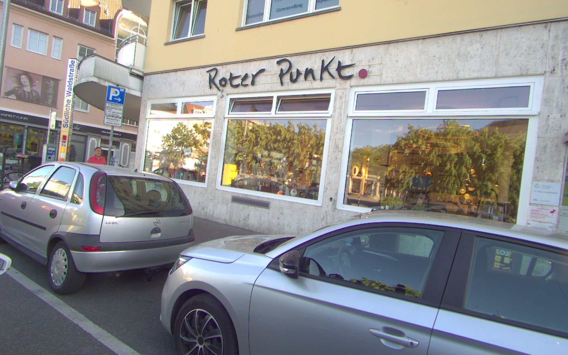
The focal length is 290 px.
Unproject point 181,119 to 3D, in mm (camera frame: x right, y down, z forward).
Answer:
(-3254, -1990, 9183)

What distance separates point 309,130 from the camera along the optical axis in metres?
12.6

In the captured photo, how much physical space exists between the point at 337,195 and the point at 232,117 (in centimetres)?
371

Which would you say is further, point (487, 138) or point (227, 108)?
point (487, 138)

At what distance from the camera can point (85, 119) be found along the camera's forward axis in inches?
931

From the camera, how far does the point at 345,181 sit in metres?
6.38

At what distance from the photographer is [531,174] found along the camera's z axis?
15.7 feet

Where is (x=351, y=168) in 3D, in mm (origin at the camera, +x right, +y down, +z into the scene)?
(1578, -382, 6904)

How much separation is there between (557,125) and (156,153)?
1049cm

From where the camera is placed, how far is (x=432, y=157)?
14.7m

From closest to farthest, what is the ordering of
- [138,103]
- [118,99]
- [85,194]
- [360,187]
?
[85,194] < [118,99] < [138,103] < [360,187]

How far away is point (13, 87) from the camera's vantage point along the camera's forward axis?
20.9 m

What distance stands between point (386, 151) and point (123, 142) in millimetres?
23009

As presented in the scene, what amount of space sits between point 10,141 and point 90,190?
103 feet

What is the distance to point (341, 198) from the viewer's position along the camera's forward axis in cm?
643

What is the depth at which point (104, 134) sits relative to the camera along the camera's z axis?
24435mm

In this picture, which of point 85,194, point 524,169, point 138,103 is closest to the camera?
point 85,194

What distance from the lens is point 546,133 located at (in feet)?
15.3

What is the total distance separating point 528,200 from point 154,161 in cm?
1016

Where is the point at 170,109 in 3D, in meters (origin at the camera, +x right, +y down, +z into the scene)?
(-4.33, -2.75, 11.01)

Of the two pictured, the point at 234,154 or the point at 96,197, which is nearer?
the point at 96,197

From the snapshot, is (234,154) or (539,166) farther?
(234,154)

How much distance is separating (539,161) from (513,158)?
305 centimetres
